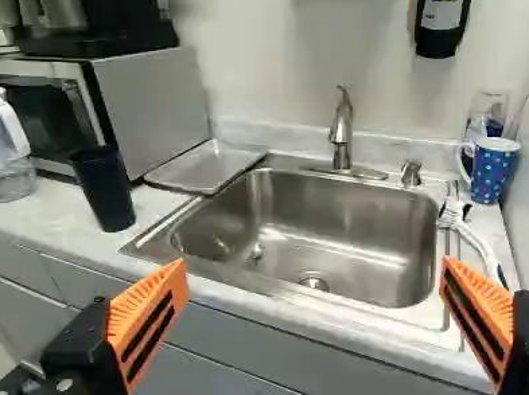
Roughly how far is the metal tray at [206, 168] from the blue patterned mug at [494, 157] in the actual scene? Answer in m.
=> Approximately 0.736 meters.
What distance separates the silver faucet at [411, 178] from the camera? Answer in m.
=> About 0.831 meters.
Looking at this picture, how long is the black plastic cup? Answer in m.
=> Around 0.170 meters long.
